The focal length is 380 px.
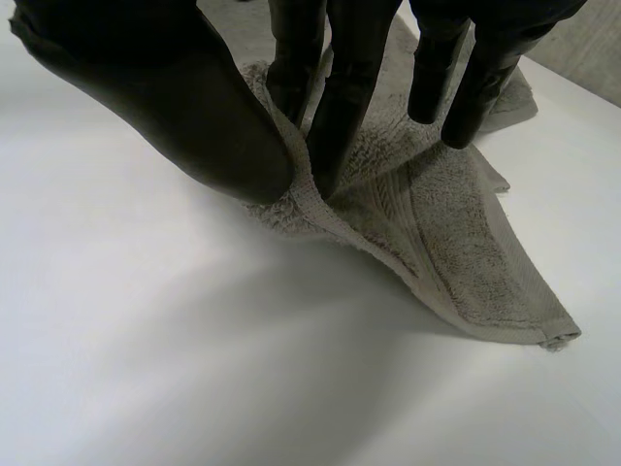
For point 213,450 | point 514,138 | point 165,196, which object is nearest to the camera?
point 213,450

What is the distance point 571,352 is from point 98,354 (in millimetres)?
276

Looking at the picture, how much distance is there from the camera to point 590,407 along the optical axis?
21.5 cm

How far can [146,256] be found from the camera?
234mm

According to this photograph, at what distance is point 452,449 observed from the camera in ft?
0.64

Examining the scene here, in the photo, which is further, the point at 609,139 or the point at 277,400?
the point at 609,139

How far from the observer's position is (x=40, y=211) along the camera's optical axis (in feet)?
0.80

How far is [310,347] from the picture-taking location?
212 millimetres

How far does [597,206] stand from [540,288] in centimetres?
14.8

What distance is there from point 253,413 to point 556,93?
0.58 meters

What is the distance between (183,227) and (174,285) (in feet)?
0.13

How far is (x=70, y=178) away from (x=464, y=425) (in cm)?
29.1

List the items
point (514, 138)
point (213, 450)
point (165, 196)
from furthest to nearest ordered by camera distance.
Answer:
point (514, 138)
point (165, 196)
point (213, 450)

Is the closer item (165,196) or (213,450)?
(213,450)

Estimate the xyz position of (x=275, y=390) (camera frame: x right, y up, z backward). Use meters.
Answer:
(-0.017, -0.083, -0.197)

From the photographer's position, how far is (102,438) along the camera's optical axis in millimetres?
177

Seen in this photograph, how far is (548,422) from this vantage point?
207 mm

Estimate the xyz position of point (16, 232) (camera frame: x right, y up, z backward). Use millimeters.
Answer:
(-179, -2, -233)

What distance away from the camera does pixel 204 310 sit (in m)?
0.22

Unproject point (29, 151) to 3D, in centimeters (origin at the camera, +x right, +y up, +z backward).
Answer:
(-19.9, 5.6, -27.1)

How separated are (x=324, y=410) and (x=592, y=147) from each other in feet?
1.41

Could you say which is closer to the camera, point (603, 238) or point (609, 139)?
point (603, 238)

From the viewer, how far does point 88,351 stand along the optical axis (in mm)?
198
